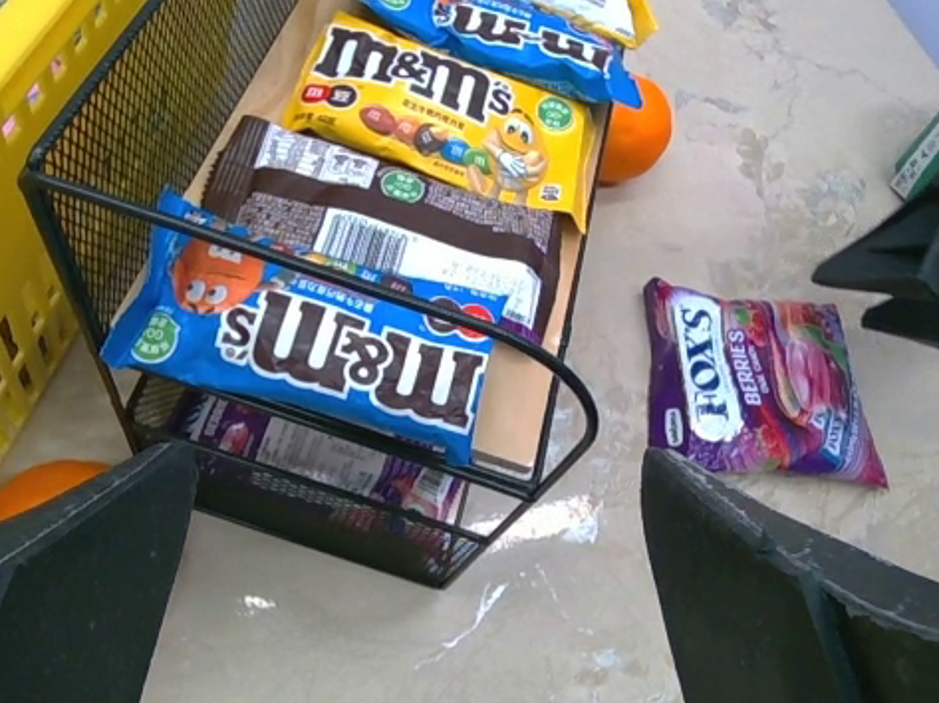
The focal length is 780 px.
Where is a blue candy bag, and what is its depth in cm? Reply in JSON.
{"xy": [495, 30], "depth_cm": 33.3}
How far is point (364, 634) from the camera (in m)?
0.384
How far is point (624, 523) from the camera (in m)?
0.448
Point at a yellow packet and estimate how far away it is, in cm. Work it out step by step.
Position in the image: (469, 126)
Opposite edges: (307, 67), (584, 164)
Apparent size = √((584 − 307)² + (164 − 67)²) = 293 px
Real size ≈ 11.9 cm
Distance = focal length × real size / apparent size = 780 × 11.9 / 293 = 31.7 cm
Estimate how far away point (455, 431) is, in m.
0.240
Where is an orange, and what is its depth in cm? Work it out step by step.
Position in the image: (640, 132)
Opposite edges: (628, 179), (651, 83)
Apparent size = √((651 − 628)² + (179 − 83)²) = 99 px
Real size ≈ 6.6 cm
Distance = focal length × real size / apparent size = 780 × 6.6 / 99 = 52.0 cm
